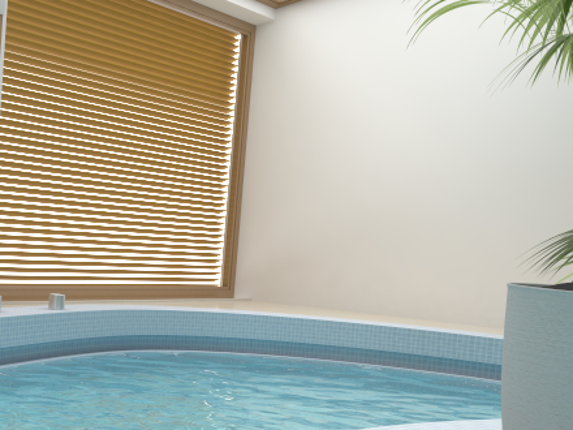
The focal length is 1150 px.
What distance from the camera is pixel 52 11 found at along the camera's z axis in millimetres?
10286

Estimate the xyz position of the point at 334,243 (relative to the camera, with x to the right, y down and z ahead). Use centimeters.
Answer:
(49, 30, 1238)

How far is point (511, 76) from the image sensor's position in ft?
38.1

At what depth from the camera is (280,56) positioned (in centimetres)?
1280

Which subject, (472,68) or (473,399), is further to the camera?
(472,68)

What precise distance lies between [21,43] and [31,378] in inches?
158

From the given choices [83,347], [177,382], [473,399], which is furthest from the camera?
[83,347]

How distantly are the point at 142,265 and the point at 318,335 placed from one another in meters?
2.86

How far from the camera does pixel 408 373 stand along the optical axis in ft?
29.8

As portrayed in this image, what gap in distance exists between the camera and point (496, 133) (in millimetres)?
11653

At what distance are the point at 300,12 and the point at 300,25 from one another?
0.45 ft

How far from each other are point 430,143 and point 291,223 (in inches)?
68.1

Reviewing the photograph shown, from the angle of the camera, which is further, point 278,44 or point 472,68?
point 278,44

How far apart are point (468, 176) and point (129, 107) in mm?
3405

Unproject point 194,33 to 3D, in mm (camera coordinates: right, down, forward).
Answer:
(-974, -1899, 12316)

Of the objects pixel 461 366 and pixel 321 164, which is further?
pixel 321 164

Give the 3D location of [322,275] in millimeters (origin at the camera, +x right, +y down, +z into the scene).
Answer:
(376, 649, 12415)

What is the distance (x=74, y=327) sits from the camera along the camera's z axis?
8142 mm

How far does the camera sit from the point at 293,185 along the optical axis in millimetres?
12637

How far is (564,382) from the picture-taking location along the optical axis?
8.57 ft

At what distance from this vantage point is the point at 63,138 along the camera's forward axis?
10.4m

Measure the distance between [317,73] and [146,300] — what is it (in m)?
3.27

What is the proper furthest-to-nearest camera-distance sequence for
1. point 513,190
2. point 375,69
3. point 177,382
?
point 375,69 → point 513,190 → point 177,382
